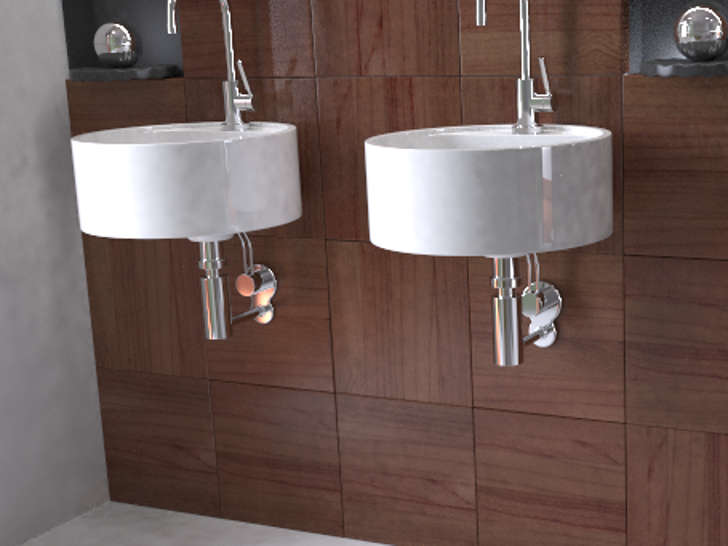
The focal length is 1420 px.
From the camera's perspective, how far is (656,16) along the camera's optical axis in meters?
2.54

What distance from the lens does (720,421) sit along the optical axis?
249cm

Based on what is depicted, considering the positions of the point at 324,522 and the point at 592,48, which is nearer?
the point at 592,48

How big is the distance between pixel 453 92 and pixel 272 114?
1.34 feet

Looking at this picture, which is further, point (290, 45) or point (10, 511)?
point (10, 511)

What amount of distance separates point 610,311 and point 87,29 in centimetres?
135

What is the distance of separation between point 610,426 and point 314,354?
2.13 ft

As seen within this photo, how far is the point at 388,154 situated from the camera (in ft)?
7.48

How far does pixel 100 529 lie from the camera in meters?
3.12

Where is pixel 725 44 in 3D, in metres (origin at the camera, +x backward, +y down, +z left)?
(-2.34, -0.38, -0.60)

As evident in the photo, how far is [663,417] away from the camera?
255cm

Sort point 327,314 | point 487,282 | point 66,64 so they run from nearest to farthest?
point 487,282
point 327,314
point 66,64

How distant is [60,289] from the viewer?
10.3ft

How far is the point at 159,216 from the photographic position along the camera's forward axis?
2539 millimetres

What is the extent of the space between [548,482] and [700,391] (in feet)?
1.21

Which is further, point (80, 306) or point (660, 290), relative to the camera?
point (80, 306)

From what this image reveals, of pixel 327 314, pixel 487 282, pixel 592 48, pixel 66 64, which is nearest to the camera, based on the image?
pixel 592 48

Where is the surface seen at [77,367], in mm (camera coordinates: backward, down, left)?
(-3182, 210, 628)

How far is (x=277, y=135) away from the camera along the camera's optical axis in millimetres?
2611

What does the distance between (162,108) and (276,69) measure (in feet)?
0.98

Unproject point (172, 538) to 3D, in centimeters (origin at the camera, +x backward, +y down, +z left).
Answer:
(-303, 57, 41)

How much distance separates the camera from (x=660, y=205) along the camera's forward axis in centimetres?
248

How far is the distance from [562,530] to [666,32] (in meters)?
0.95
